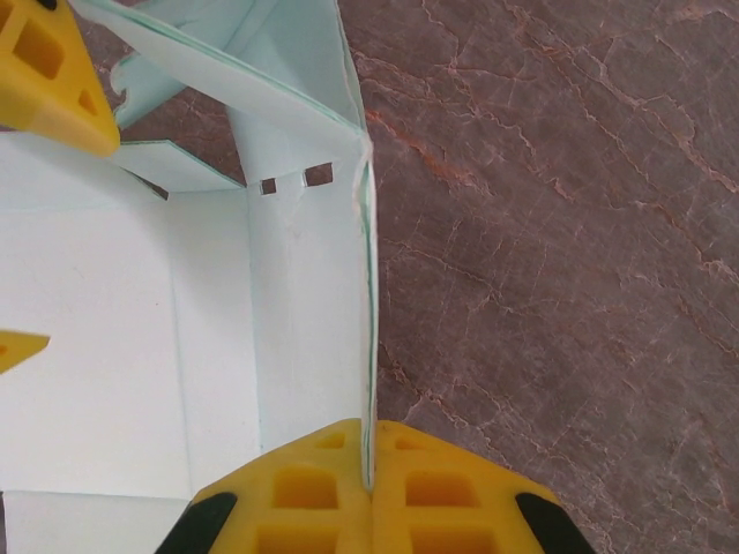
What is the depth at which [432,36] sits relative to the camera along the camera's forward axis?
240mm

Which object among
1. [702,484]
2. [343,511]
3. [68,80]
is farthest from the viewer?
[702,484]

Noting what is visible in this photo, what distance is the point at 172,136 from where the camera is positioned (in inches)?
9.23

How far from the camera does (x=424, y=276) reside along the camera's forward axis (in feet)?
0.768

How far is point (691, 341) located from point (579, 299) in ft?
0.209

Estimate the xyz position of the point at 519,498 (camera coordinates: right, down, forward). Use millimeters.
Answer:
(20, 31, 63)

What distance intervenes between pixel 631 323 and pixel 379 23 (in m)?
0.208

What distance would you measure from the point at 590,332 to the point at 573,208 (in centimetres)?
6.6

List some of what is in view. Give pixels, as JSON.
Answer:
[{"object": "paper box", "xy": [306, 300]}]

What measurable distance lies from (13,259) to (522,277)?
247mm

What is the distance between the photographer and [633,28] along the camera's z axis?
243mm

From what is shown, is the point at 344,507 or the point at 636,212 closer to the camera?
the point at 344,507

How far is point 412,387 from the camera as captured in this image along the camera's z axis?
23.1cm

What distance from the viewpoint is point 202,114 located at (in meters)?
0.235

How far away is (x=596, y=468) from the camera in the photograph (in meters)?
0.232

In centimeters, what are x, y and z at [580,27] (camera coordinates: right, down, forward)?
(11.2, -13.4, 24.3)

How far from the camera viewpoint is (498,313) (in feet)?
0.768

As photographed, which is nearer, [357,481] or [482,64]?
[357,481]
